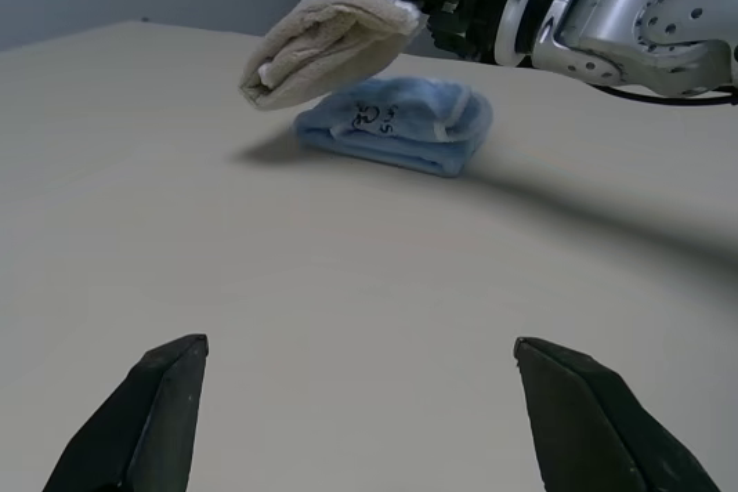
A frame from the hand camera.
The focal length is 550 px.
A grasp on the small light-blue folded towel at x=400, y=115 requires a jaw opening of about 7.8 cm.
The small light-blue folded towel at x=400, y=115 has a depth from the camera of 46.2 cm.
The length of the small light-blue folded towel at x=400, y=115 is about 14.9 cm.
